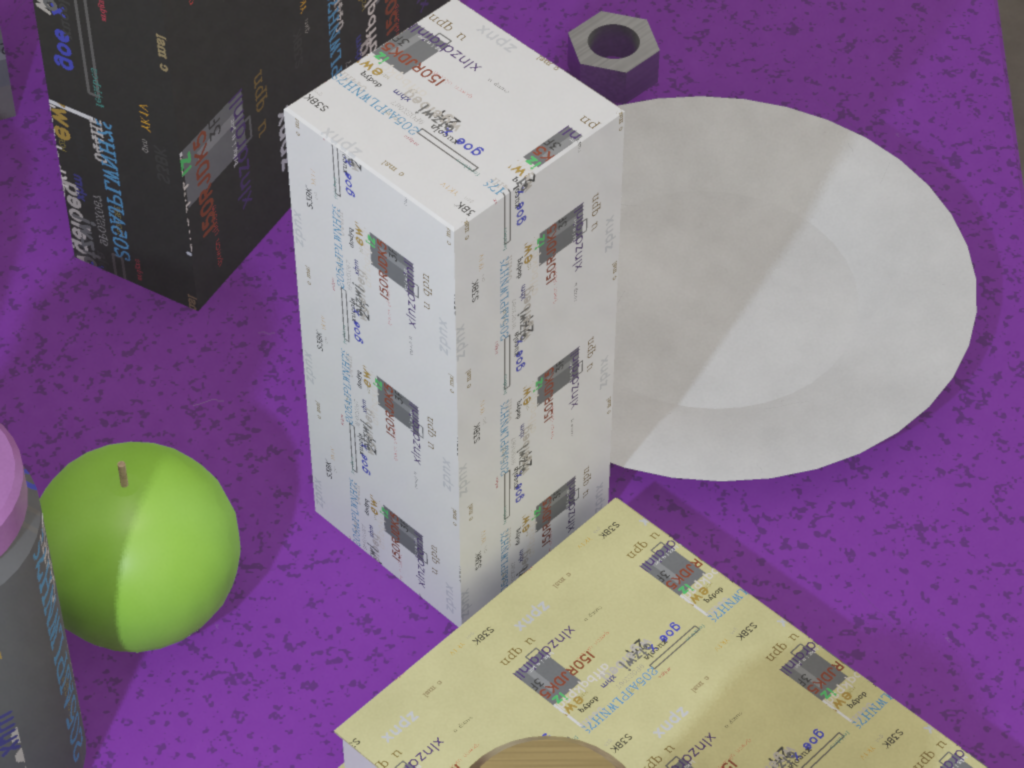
In the depth comparison of the nut at pixel [614, 43] and the box at pixel [457, 302], the closer one is the box.
The plate at pixel [775, 292] has a depth from the camera of 41 in.
In the real scene, the plate at pixel [775, 292] and the nut at pixel [614, 43] are separated by 6 in, point to point.
The actual distance between the box at pixel [457, 302] and the point at [256, 115] is close to 9 in.
From the look of it, the point at [748, 519] is 38 in from the camera.
The actual distance between the point at [611, 703] and the point at [442, 655] is close to 2 in.
Of the pair the point at [611, 703] and the point at [569, 66], the one farther out is the point at [569, 66].
The range from the camera to the point at [256, 115] is 40 in.
